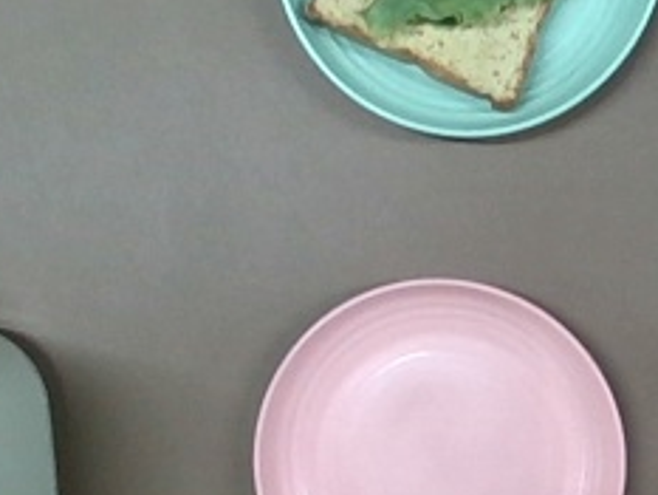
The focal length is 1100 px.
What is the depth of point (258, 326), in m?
0.598
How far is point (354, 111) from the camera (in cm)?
57.9
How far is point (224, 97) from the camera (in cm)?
58.0
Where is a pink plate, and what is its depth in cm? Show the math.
Pixel: (441, 462)
Edge pixels: (252, 463), (625, 463)
Apparent size = 625 - 252 = 373 px
Physical size: about 20.1 cm
Distance from the camera = focal length * physical size / apparent size = 1100 * 20.1 / 373 = 59.3 cm
